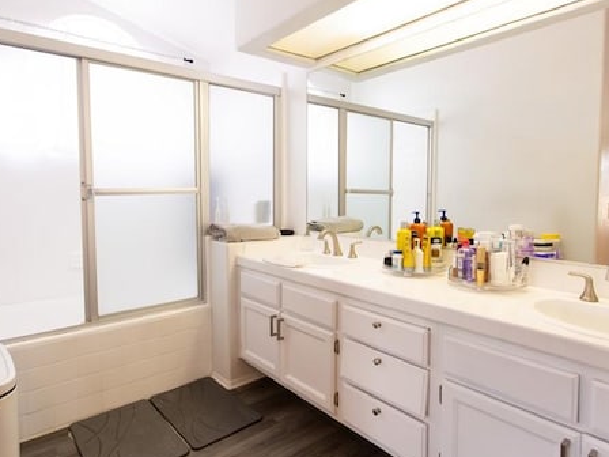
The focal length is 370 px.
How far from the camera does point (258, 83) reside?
2.68 meters

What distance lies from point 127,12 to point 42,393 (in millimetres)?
2990

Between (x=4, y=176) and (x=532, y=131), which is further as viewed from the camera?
(x=4, y=176)

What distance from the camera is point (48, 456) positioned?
6.06 ft

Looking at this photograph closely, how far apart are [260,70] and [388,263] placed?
6.15 feet

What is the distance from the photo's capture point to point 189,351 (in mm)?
2512

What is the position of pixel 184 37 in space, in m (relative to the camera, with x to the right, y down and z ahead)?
(-1.11, -1.77, 3.35)

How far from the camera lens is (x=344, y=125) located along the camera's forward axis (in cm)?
242

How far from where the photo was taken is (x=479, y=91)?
1730 mm

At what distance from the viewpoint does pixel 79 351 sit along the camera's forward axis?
2.07 metres

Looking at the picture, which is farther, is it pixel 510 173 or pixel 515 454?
pixel 510 173

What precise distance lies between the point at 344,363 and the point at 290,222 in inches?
52.2

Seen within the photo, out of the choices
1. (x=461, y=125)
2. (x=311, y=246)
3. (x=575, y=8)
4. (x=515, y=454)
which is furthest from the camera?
(x=311, y=246)

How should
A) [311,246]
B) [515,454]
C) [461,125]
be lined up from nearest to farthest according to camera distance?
[515,454], [461,125], [311,246]

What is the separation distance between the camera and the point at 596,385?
103cm

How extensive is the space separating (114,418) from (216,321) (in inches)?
30.3

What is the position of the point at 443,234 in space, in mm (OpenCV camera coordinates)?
(679, 26, 1852)

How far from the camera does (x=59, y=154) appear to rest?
2.92 metres

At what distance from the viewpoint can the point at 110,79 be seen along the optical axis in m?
2.15

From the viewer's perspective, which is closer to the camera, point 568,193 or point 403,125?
point 568,193

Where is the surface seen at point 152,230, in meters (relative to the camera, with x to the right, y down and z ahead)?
(-0.97, 0.01, 2.38)

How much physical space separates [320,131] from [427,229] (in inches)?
43.6

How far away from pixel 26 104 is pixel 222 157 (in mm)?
1531
